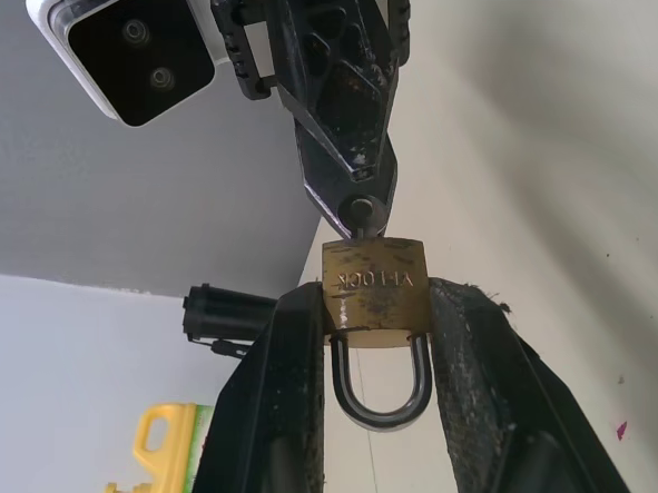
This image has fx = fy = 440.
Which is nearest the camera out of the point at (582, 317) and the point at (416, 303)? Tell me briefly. Closer: the point at (416, 303)
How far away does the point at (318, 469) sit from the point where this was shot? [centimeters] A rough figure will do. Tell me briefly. Its depth is about 7 cm.
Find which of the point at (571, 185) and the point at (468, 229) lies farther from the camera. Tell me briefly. I think the point at (468, 229).
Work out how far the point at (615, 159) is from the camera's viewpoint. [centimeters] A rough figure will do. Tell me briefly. 17 cm, roughly.
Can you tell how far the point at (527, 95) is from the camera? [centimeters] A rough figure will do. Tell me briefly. The camera is 24 cm from the point at (527, 95).
